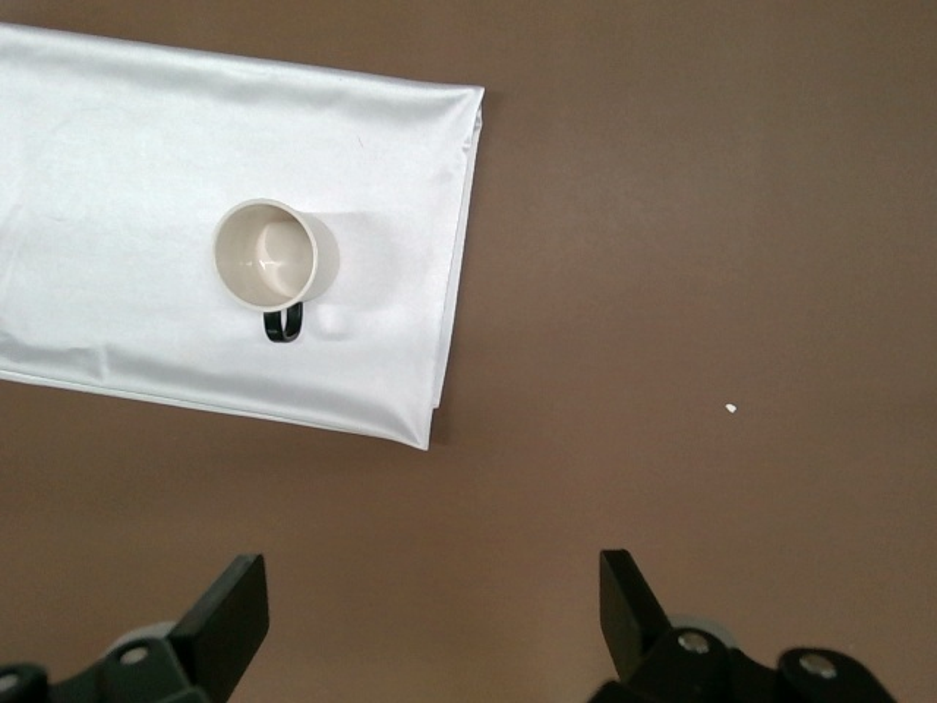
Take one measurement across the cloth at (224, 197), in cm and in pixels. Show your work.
Physical span ≈ 34.6 cm
Opposite edges: (196, 407), (243, 57)
Apparent span = √((243 - 196)² + (407 - 57)²) = 353 px
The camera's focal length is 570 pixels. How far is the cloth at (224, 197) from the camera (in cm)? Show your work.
Distance = focal length · physical span / apparent span = 570 · 34.6 / 353 = 55.9 cm
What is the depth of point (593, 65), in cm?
52.1
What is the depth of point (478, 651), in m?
0.611
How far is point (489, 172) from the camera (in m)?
0.540
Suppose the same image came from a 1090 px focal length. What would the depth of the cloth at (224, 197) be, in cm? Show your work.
Distance = focal length · physical span / apparent span = 1090 · 34.6 / 353 = 106.8 cm
